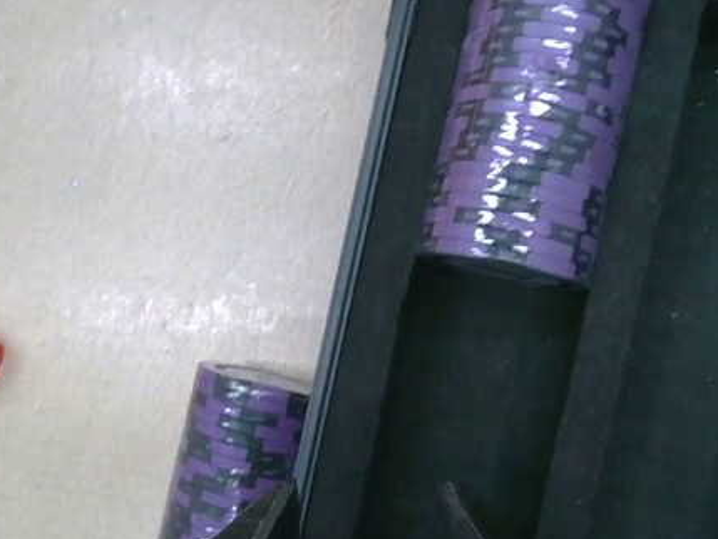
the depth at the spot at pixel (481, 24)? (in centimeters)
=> About 16.3 centimeters.
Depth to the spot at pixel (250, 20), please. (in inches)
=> Roughly 9.4 inches from the viewpoint.
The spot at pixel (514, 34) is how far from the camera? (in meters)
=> Somewhere near 0.156 meters.
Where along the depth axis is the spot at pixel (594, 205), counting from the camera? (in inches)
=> 6.1 inches.
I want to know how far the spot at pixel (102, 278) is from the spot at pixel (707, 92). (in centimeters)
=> They're about 18.6 centimeters apart.
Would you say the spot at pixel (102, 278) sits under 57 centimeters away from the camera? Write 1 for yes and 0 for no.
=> 1
